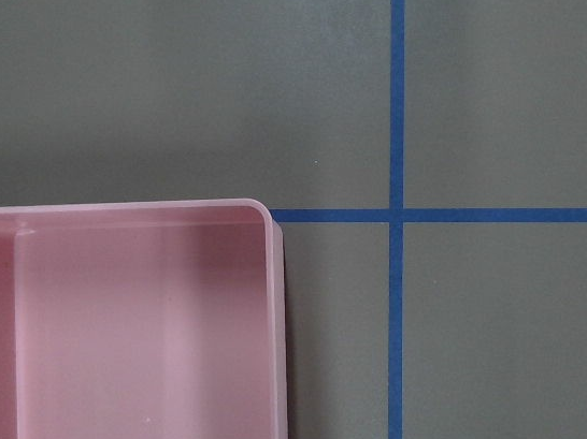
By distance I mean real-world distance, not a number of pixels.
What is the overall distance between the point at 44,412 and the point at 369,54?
1.262ft

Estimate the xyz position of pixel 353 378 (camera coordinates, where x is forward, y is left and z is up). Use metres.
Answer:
(0.374, -0.045, -0.120)

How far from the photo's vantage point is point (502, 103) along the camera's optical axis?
36.7 centimetres

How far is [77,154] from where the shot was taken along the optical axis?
1.333ft

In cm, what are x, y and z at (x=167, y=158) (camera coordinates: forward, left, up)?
(39.7, 10.1, 4.9)

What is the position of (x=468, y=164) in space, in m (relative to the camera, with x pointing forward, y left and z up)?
(0.368, -0.129, 0.040)

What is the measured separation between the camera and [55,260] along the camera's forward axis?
40.2cm

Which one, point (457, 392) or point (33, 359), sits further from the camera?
point (33, 359)

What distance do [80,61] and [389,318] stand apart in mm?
323

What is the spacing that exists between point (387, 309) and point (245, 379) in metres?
0.121

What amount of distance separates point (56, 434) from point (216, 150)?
0.264 meters

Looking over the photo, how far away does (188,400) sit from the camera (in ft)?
1.266

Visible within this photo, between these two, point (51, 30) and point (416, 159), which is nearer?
point (416, 159)

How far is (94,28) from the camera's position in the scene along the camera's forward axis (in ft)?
1.337

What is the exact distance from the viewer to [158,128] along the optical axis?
39.8 cm

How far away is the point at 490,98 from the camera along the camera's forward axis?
0.368 meters

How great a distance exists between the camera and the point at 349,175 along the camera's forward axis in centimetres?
37.9

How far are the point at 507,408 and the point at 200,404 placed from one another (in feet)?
0.753

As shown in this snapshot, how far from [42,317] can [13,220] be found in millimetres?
96

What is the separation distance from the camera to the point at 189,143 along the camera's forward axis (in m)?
0.395
